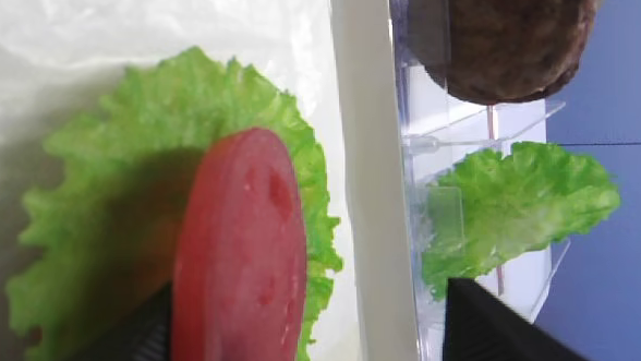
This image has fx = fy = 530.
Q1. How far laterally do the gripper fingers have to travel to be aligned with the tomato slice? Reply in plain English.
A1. From here, 1.9cm left.

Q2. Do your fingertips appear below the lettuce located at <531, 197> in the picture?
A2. Yes.

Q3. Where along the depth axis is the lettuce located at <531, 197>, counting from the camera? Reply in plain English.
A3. Approximately 29.5cm.

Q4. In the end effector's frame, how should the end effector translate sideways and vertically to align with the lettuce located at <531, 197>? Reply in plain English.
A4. Move the gripper 11.5cm right and 4.0cm down.

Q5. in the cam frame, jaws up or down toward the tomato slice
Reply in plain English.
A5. Shift up.

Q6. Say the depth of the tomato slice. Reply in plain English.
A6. 11.5cm, roughly.

